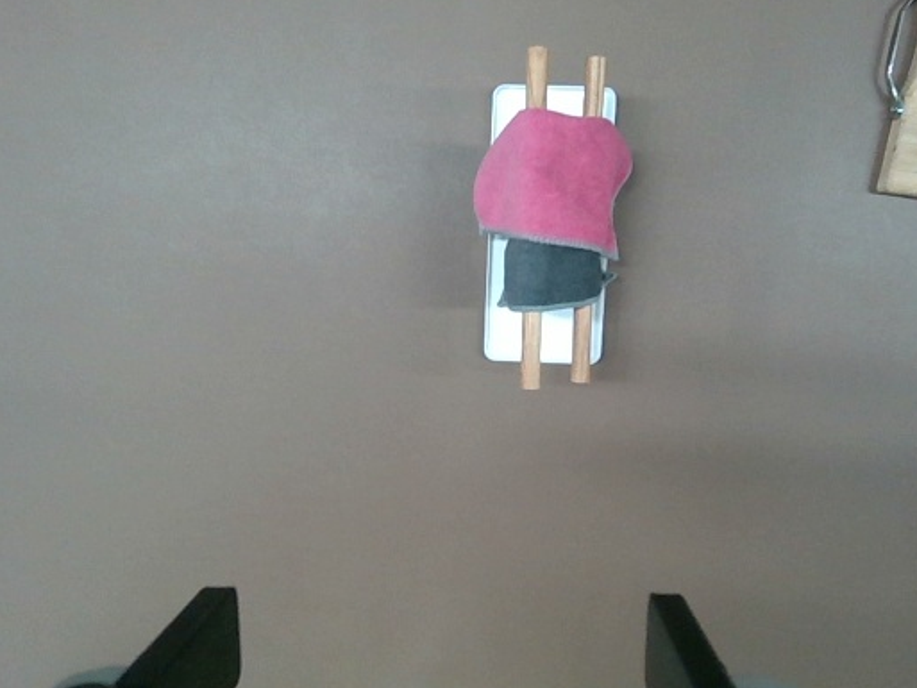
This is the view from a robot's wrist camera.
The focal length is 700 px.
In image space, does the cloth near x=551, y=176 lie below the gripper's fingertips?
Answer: no
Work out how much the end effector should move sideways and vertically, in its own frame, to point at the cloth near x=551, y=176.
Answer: right: 5.4 centimetres and up: 16.7 centimetres
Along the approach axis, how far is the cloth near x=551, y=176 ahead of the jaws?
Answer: 33.7 centimetres
